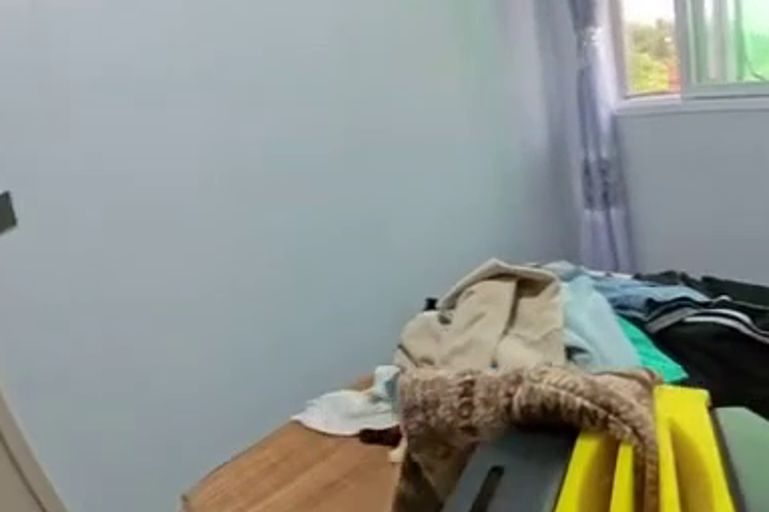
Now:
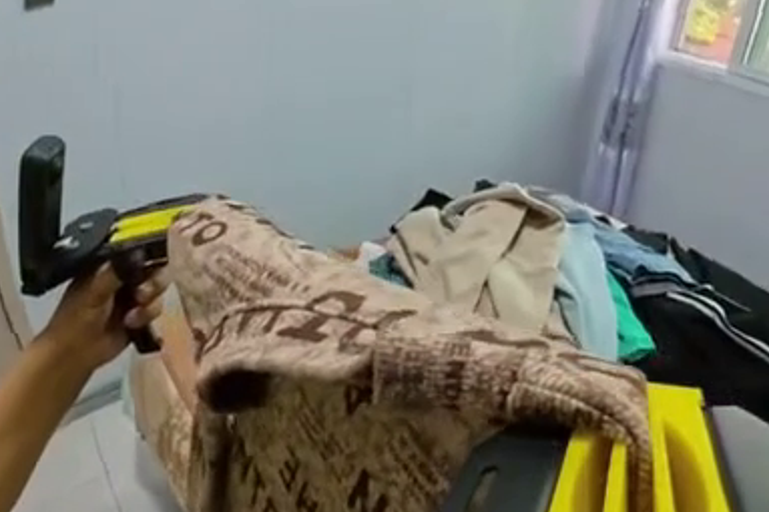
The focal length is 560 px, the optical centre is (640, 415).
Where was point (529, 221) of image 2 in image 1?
[522, 292]
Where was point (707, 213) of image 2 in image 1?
[711, 241]
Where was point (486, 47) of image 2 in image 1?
[447, 153]
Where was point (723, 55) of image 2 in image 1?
[673, 84]
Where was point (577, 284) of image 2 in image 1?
[587, 336]
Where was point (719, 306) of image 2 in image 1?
[742, 314]
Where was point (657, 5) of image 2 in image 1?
[593, 59]
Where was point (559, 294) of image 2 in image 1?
[571, 351]
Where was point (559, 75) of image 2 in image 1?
[526, 158]
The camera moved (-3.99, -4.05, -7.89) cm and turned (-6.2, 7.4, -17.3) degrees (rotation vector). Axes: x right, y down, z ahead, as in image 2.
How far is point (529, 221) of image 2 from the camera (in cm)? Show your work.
In image 1: (522, 292)
Lens distortion: too large to triangulate
Depth ≈ 115.4 cm
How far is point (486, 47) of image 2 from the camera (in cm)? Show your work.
In image 1: (447, 153)
Lens distortion: too large to triangulate
Depth ≈ 196.1 cm
